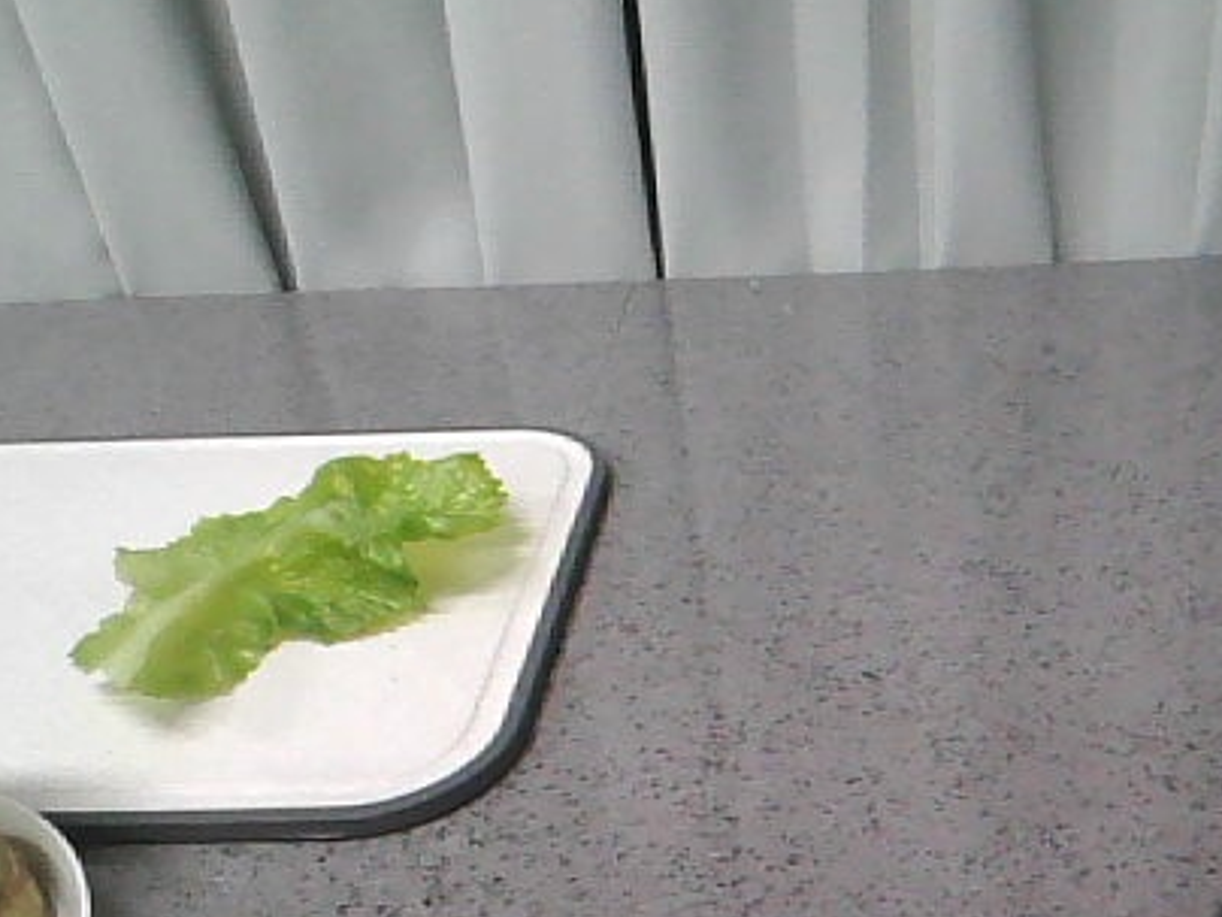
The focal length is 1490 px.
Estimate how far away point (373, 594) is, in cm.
49.5
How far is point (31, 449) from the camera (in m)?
0.62
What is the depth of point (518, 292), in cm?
76.5
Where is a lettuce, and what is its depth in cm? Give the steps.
Position in the image: (313, 567)
Endpoints: (72, 659), (502, 487)
Apparent size = √((502 − 72)² + (659 − 487)²) = 463 px
True size ≈ 14.9 cm
Distance = focal length × true size / apparent size = 1490 × 14.9 / 463 = 48.0 cm
